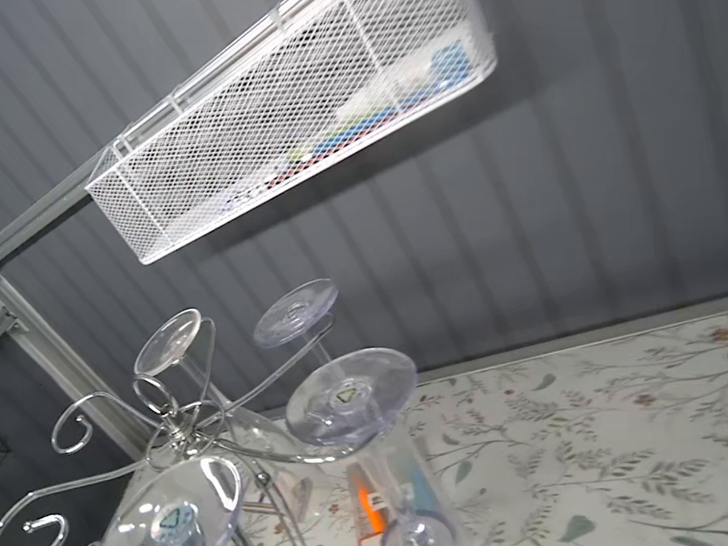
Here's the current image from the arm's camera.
**Question:** In the actual world, the surface at [721, 370] is how far from the surface at [667, 442], in mm?
**Answer:** 86

**Question:** What's the z-distance of the surface at [239, 496] from the camera, in mm?
**Answer:** 199

**Question:** What is the true 3D distance from the surface at [556, 91] to the surface at [574, 441], in mm?
**Answer:** 317

**Question:** By what amount is the surface at [522, 280] deeper than the surface at [574, 441], in mm?
**Answer:** 98

**Question:** From this vantage point, how far off is the surface at [721, 370], in mm?
**Answer:** 562

**Question:** which of the surface at [336, 510] and the surface at [667, 442] does the camera see from farther away
**Answer:** surface at [336, 510]

**Question:** Guess how far the surface at [556, 91] is from the lens. Use mm.
**Answer:** 541

